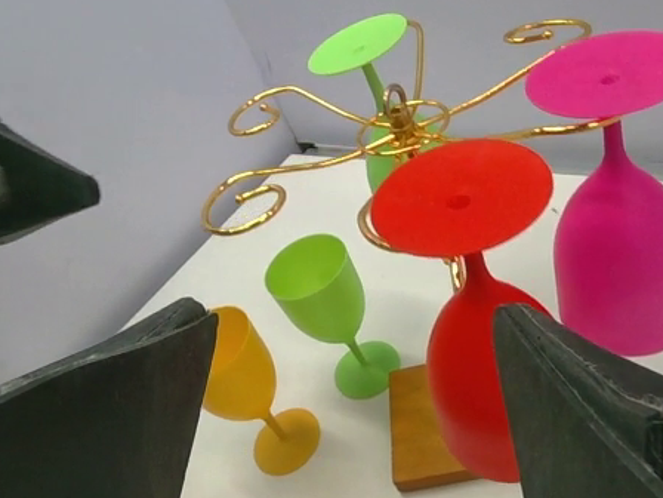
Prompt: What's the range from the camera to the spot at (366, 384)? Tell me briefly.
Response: 61.7 centimeters from the camera.

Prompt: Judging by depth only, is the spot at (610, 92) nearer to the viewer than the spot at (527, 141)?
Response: Yes.

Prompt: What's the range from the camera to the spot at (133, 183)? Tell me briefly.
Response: Maybe 89.4 centimeters.

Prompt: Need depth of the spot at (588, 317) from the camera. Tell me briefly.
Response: That's 32.8 centimeters.

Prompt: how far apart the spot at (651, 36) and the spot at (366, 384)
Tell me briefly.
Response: roughly 44.4 centimeters

